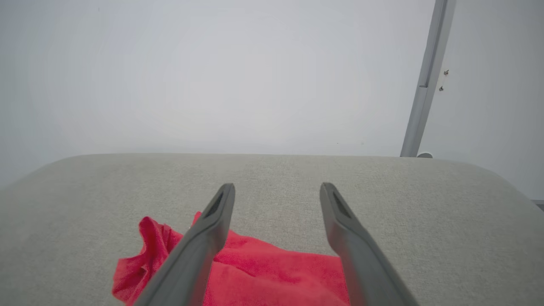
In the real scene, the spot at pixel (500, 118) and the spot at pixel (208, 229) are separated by 74 cm, point to point.
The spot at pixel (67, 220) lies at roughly 32 cm from the camera.
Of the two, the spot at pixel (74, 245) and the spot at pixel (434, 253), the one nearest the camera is the spot at pixel (434, 253).
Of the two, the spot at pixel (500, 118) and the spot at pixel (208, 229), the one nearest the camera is the spot at pixel (208, 229).
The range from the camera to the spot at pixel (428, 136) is 56 cm.
